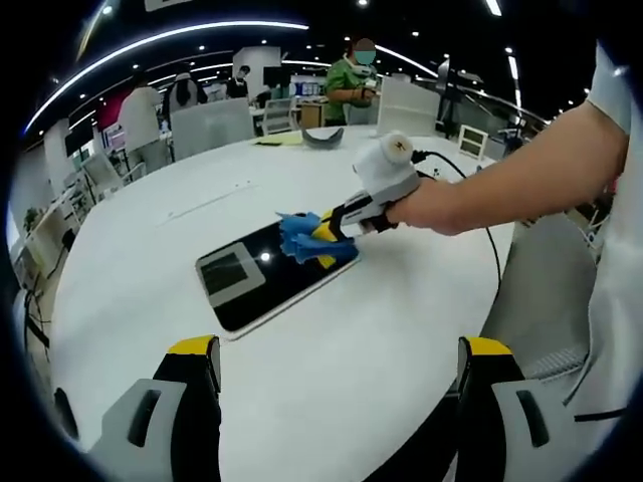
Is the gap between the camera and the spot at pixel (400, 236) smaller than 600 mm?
yes
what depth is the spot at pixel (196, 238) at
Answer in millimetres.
350 mm
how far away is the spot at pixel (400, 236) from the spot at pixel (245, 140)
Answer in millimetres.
1048 mm
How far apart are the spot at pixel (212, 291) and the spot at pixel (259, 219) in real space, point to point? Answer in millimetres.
186 mm
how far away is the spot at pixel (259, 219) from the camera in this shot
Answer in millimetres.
403 mm
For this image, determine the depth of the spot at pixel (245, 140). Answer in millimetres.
1008 mm
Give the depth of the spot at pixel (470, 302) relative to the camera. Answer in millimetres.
271 mm
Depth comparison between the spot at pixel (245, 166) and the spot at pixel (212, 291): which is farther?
the spot at pixel (245, 166)
